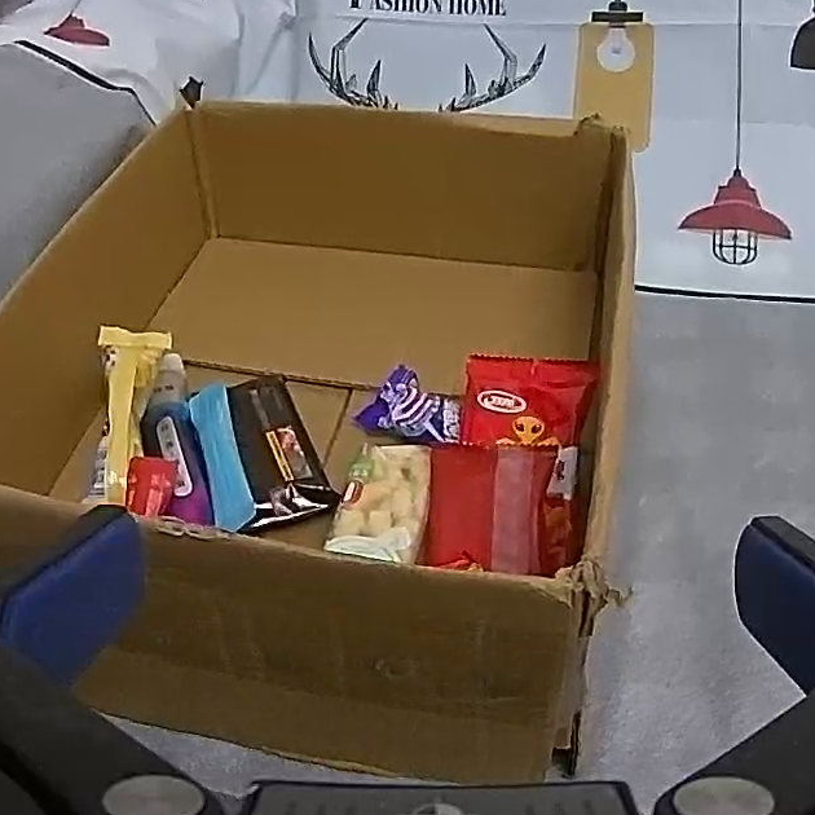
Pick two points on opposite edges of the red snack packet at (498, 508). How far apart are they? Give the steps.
Real size ≈ 4.8 cm
Edges: (429, 503), (539, 512)
Size in the image = √((539 - 429)² + (512 - 503)²) = 110 px
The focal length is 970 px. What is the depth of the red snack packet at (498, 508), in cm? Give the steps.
Depth = focal length · real size / size in the image = 970 · 4.8 / 110 = 42.3 cm
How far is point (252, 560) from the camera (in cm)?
30.2
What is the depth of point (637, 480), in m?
0.49
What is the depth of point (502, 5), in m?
0.75
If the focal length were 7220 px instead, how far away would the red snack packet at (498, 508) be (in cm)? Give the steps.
Depth = focal length · real size / size in the image = 7220 · 4.8 / 110 = 315.1 cm
